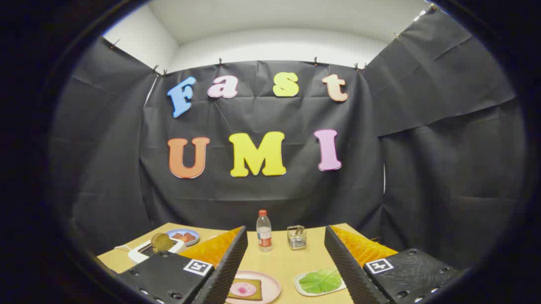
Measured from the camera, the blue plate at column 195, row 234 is 660 millimeters away.
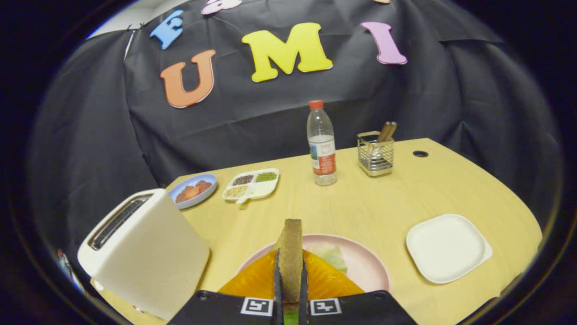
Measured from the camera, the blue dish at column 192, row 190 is 515 millimeters away.
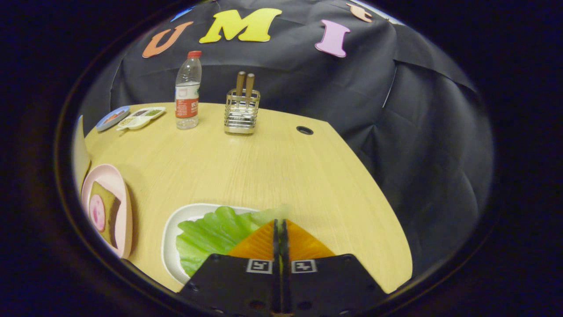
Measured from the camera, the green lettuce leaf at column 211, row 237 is 112 millimeters away.
